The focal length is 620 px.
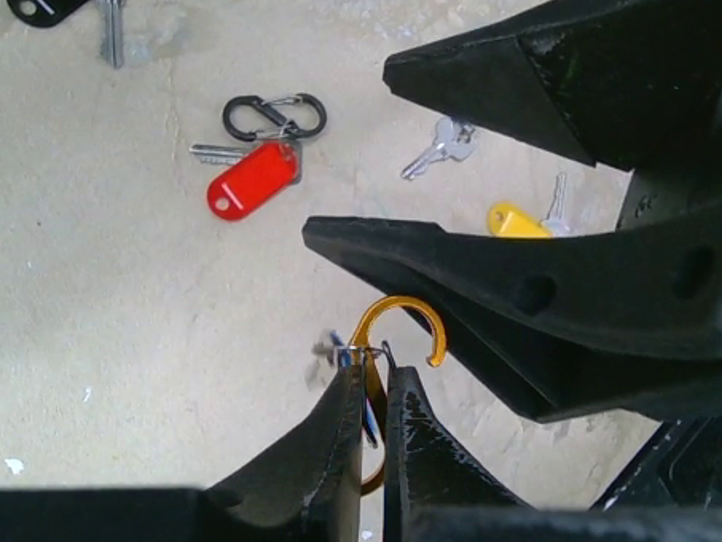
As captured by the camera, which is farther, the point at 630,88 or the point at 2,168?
the point at 2,168

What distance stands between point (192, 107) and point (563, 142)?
18.8cm

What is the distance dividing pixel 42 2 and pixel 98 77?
3.5 cm

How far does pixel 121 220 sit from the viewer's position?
0.28 m

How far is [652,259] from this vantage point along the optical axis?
0.09 m

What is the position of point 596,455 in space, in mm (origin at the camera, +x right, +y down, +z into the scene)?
(152, 118, 385)

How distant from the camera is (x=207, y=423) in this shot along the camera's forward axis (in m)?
0.29

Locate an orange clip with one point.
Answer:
(404, 322)

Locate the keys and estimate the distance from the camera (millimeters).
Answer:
(109, 24), 283 millimeters

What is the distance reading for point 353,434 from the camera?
0.327 ft

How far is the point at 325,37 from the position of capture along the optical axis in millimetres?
325

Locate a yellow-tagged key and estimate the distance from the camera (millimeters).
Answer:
(521,219), 366 millimeters

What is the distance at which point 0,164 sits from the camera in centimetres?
26.6

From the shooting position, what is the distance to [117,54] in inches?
11.19

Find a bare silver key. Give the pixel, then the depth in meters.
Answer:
(440, 144), 0.343 meters

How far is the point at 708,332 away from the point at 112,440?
0.862 ft

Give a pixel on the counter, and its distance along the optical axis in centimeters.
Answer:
(40, 287), 26.9 centimeters

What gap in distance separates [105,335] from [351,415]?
202mm

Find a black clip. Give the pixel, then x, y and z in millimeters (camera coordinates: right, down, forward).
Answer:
[274,117], at (-41, -74, 305)

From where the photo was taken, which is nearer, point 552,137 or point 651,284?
point 651,284

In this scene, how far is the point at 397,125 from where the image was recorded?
0.34 m

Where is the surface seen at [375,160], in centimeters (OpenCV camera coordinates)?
(0.8, -5.9, 33.3)

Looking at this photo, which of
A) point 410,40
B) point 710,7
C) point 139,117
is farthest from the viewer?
point 410,40
